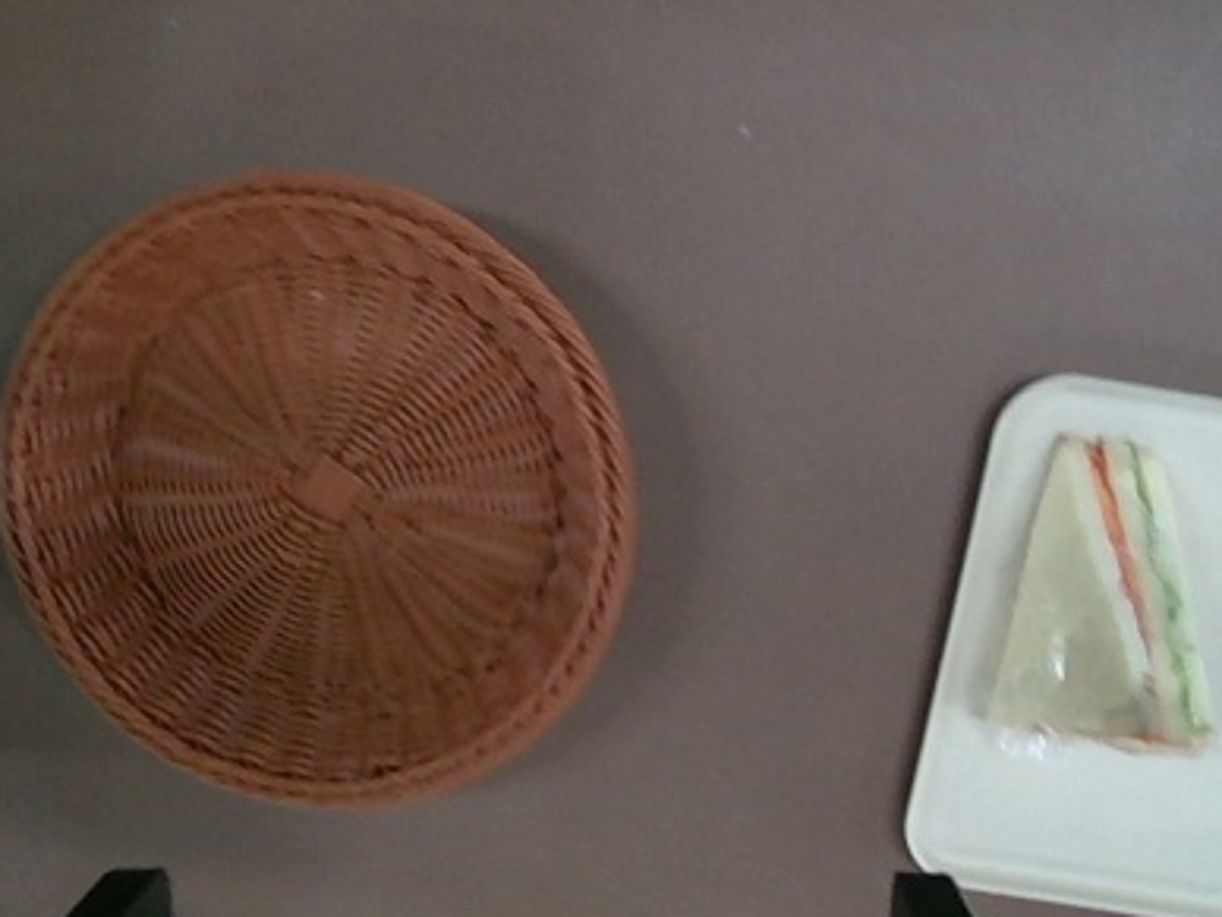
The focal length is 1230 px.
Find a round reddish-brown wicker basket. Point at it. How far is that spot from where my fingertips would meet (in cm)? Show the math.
Where the fingertips would meet: pixel (541, 890), depth ≈ 16.3 cm
Round reddish-brown wicker basket: pixel (319, 505), depth ≈ 59.5 cm
Ahead = object depth − fingertip depth = 59.5 − 16.3 = 43.2 cm
Right of the fingertips ≈ -14.0 cm
Down from the fingertips ≈ -4.9 cm
Distance = √(ahead² + right² + down²) = √(43.2² + (-14.0)² + (-4.9)²) = 45.7 cm
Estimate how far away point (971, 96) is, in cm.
54.6
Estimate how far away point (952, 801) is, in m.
0.618
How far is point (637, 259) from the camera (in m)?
0.570
